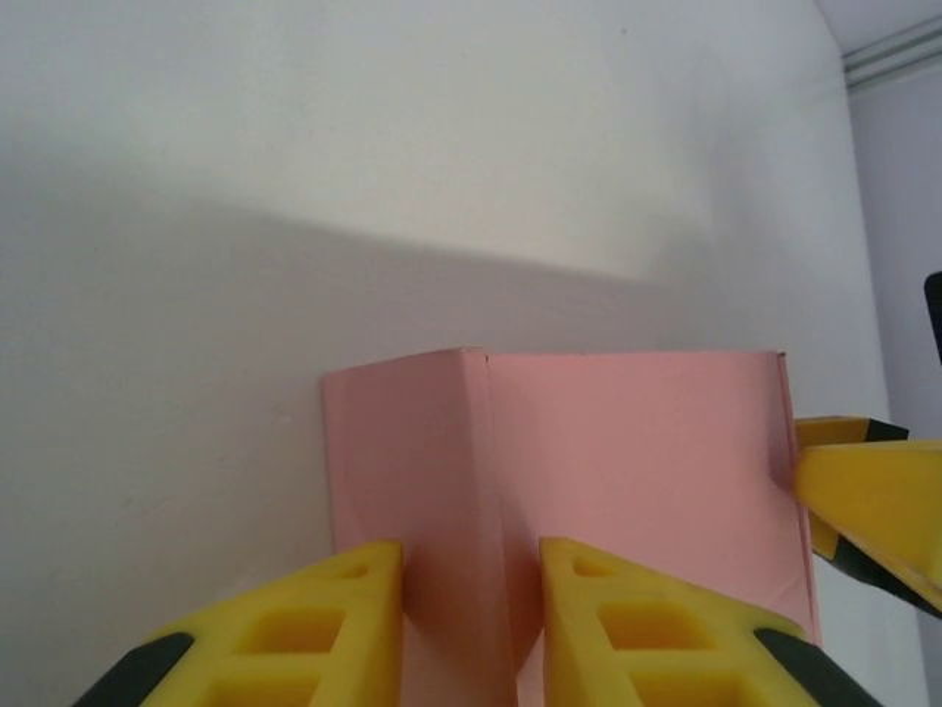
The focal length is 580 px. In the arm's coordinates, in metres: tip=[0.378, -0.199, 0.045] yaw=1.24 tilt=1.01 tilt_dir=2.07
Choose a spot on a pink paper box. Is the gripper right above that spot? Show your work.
Pink paper box: pixel (468, 452)
Spot straight below the gripper: (477, 567)
Offset right in the image ≈ -0.012 m
Offset up in the image ≈ 0.018 m
Image right, in the arm's axes = (cos(yaw), sin(yaw)) = (cos(1.24), sin(1.24)) = (0.325, 0.946)
Image up, in the arm's axes = (-sin(yaw), cos(yaw)) = (-0.946, 0.325)
Move = offset right * image right + offset up * image up = -0.012 * (0.325, 0.946) + 0.018 * (-0.946, 0.325) = (-0.021, -0.006) m
Target = tip + move = (0.378, -0.199) + (-0.021, -0.006) = (0.357, -0.205) m
Length of the move = sqrt((-0.021)^2 + (-0.006)^2) = 0.022 m
Lined up (within 0.02 m)? 0.022 >= 0.02, so no
